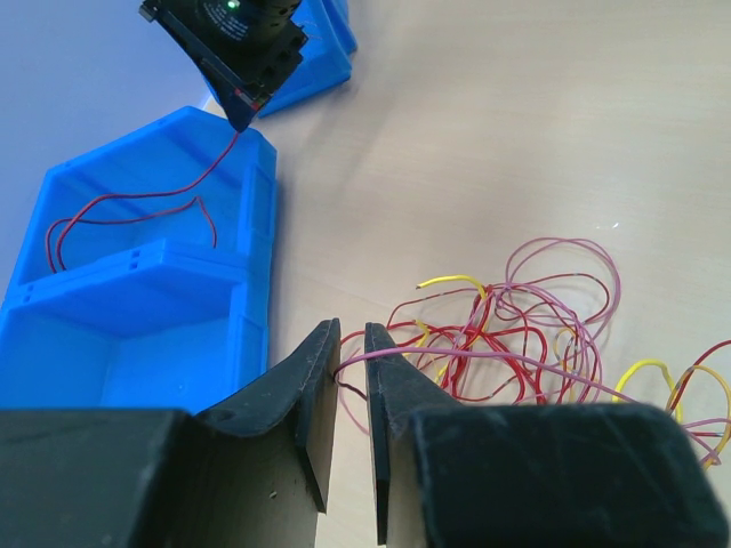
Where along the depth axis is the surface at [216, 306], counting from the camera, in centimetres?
41.2 centimetres
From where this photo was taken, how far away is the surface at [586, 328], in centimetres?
29.8 centimetres
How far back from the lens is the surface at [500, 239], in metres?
0.349 metres
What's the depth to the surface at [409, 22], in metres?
0.490 metres
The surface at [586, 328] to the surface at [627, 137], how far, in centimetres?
15.4 centimetres
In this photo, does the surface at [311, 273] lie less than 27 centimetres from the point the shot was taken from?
no
